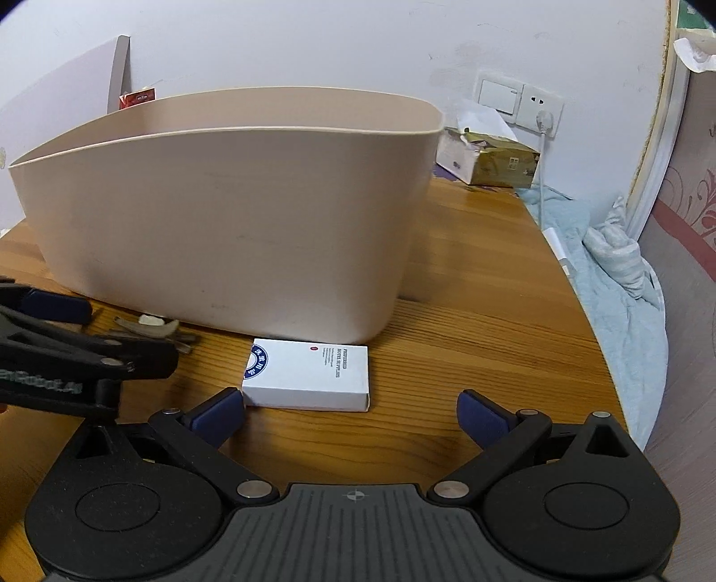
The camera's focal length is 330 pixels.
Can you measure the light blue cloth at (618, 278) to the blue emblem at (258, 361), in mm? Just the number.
528
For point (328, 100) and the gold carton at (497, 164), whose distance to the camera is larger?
gold carton at (497, 164)
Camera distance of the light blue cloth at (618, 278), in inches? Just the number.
16.0
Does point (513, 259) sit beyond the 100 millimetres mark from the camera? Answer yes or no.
yes
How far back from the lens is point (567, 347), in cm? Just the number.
20.4
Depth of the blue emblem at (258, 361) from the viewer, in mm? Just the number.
156
